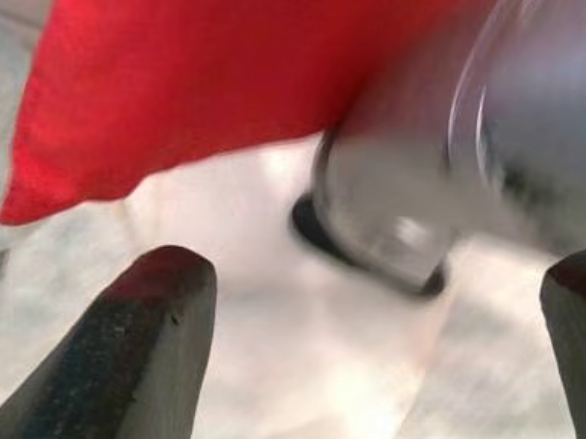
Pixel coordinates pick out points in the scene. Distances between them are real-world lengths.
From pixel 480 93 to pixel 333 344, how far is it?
0.529 meters

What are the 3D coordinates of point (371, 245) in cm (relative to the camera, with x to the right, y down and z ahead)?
(4.4, 1.5, 33.3)

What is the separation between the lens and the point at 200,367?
0.098m

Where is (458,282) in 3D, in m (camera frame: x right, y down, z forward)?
(0.181, 0.069, 0.653)

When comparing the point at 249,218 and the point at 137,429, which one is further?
the point at 249,218

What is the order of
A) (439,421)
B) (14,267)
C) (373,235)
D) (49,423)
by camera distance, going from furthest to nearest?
(14,267)
(439,421)
(373,235)
(49,423)

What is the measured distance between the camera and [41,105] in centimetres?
22.6

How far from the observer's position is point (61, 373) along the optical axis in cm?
6.5

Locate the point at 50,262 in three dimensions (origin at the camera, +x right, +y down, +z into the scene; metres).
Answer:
(-0.280, 0.051, 0.724)

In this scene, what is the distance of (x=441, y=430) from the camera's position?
0.639m

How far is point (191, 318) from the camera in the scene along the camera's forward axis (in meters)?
0.087

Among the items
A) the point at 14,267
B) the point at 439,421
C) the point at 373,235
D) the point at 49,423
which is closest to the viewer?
the point at 49,423

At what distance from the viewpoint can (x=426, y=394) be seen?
645mm

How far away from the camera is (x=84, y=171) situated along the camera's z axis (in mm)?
247

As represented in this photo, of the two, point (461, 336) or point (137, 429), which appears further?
point (461, 336)

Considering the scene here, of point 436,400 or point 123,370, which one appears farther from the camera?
point 436,400

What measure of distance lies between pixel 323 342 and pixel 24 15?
0.433 meters

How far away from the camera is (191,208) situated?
0.703 metres

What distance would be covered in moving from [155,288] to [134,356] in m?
0.016

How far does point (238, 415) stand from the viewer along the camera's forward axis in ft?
2.208

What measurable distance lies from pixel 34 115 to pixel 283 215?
46.5cm

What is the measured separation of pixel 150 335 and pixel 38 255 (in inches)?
28.08
